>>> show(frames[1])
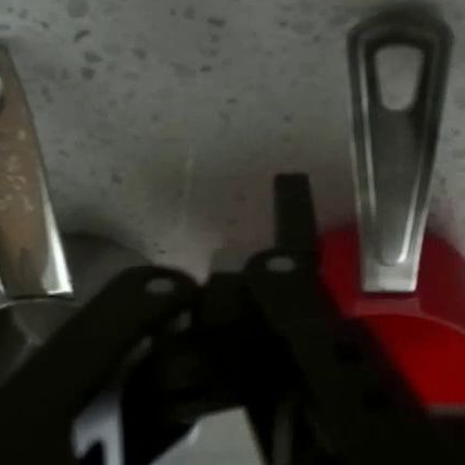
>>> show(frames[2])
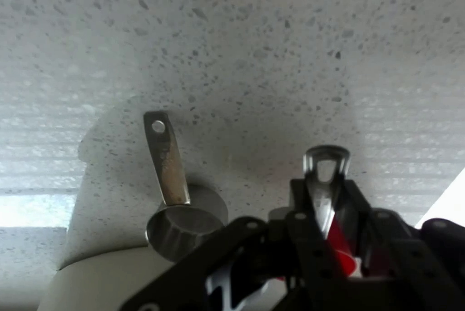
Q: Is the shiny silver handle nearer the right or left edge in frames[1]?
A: Right.
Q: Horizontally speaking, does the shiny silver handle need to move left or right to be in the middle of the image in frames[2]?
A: Right.
